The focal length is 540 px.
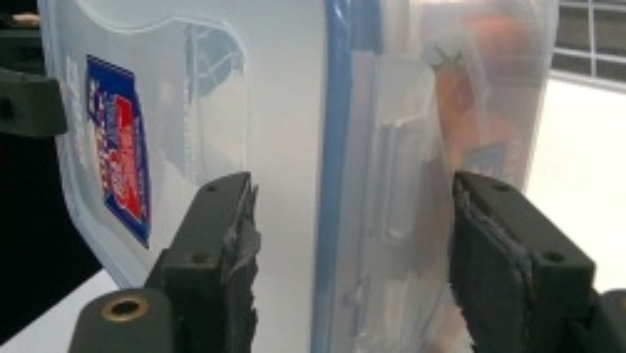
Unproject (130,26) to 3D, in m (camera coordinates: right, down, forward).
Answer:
(-0.057, -0.047, 0.170)

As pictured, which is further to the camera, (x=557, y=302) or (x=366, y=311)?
(x=366, y=311)

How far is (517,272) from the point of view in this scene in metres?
0.07

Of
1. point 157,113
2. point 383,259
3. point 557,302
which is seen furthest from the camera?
point 157,113

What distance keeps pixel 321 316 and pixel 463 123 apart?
0.141 feet

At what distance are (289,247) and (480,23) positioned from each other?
52 millimetres

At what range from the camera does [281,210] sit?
0.316 ft

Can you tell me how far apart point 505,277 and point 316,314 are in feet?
0.10

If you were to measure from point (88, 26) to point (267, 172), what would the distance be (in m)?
0.14

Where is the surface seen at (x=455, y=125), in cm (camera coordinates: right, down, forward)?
(2.6, -0.9, 9.7)

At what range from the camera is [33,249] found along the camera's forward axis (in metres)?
1.14

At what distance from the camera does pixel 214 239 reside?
0.07 metres

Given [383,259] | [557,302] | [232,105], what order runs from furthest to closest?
[232,105] > [383,259] > [557,302]

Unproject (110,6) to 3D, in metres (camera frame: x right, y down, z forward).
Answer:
(-0.067, -0.056, 0.179)

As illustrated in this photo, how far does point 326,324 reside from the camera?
0.293ft

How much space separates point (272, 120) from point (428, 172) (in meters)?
0.03

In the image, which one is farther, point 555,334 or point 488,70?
point 488,70

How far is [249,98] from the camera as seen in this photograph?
0.10 meters

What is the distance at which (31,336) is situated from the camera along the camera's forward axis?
0.57m

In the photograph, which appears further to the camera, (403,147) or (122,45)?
(122,45)

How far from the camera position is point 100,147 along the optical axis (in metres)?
0.21

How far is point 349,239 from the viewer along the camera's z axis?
3.38 inches
